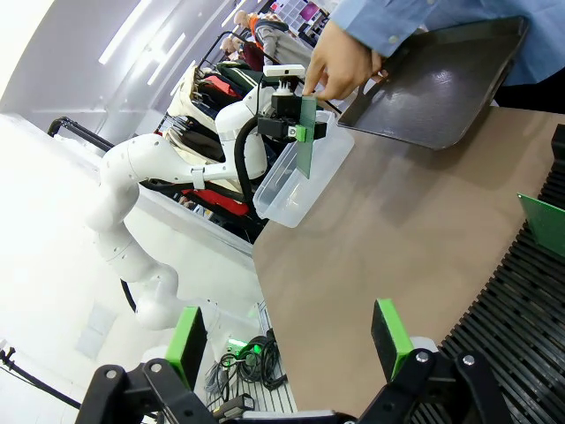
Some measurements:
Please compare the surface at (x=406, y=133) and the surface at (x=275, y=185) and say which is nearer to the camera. the surface at (x=406, y=133)
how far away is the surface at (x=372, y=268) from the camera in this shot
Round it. 51 cm
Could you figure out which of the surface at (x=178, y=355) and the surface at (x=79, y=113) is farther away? the surface at (x=79, y=113)
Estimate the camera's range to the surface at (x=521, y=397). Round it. 19 cm
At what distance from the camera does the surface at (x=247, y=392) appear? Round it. 84 cm
